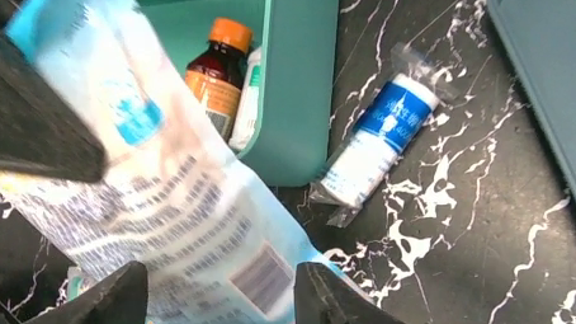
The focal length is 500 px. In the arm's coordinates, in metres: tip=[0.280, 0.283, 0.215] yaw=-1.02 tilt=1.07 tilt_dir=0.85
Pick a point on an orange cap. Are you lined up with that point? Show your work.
Orange cap: at (230, 32)
Spot straight below the gripper: (225, 270)
Offset right in the image ≈ -0.080 m
Offset up in the image ≈ 0.161 m
Image right, in the arm's axes = (cos(yaw), sin(yaw)) = (cos(-1.02), sin(-1.02)) = (0.523, -0.852)
Image up, in the arm's axes = (-sin(yaw), cos(yaw)) = (0.852, 0.523)
Move = offset right · image right + offset up · image up = -0.080 · (0.523, -0.852) + 0.161 · (0.852, 0.523) = (0.095, 0.152) m
New position = tip + move = (0.280, 0.283) + (0.095, 0.152) = (0.375, 0.435) m
Distance to move = √(0.095² + 0.152²) = 0.179 m
Lined up (within 0.02 m)? 0.179 ≥ 0.02, so no
